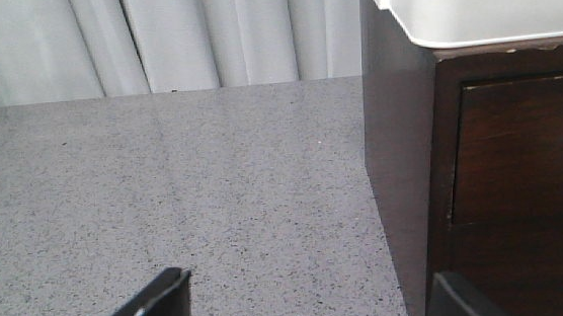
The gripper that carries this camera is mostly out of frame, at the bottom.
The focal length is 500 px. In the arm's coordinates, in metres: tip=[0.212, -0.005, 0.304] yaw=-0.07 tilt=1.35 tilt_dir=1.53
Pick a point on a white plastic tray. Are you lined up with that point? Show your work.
White plastic tray: at (472, 1)
Going straight down, the gripper lands: below the image
Error right in the image ~ 0.072 m
Error up in the image ~ 0.134 m
Image right, in the arm's axes = (cos(yaw), sin(yaw)) = (cos(-0.07), sin(-0.07)) = (0.998, -0.070)
Image up, in the arm's axes = (-sin(yaw), cos(yaw)) = (0.070, 0.998)
Move = error right * image right + error up * image up = 0.072 * (0.998, -0.070) + 0.134 * (0.070, 0.998) = (0.081, 0.129) m
Target = tip + move = (0.212, -0.005) + (0.081, 0.129) = (0.293, 0.124) m
Length of the move = sqrt(0.081**2 + 0.129**2) = 0.152 m
Lined up (within 0.02 m)? 0.152 >= 0.02, so no
